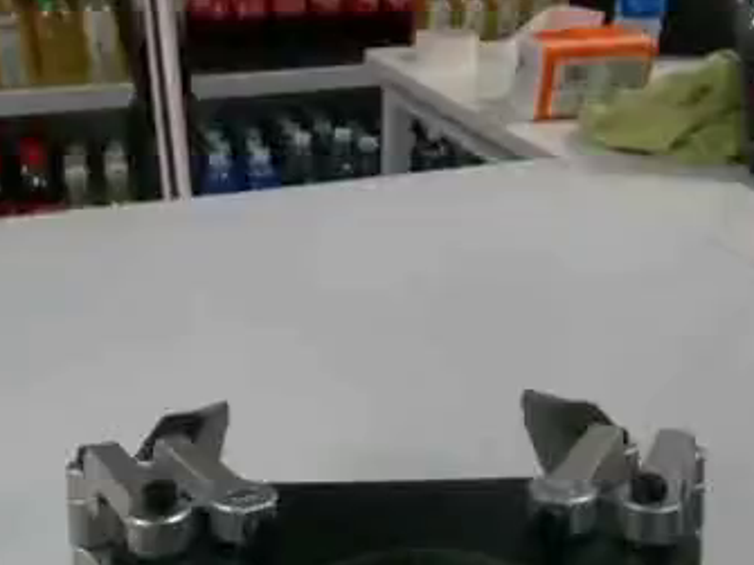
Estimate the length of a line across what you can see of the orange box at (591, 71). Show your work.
Actual size ≈ 16.0 cm
Edges: (514, 78), (651, 66)
Apparent size = √((651 - 514)² + (78 - 66)²) = 138 px
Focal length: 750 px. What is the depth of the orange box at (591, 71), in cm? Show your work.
Depth = focal length × actual size / apparent size = 750 × 16.0 / 138 = 87.0 cm
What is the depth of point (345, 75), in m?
1.364
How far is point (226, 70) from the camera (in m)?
1.308
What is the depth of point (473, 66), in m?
1.145
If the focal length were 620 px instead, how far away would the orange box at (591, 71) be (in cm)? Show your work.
Depth = focal length × actual size / apparent size = 620 × 16.0 / 138 = 71.9 cm
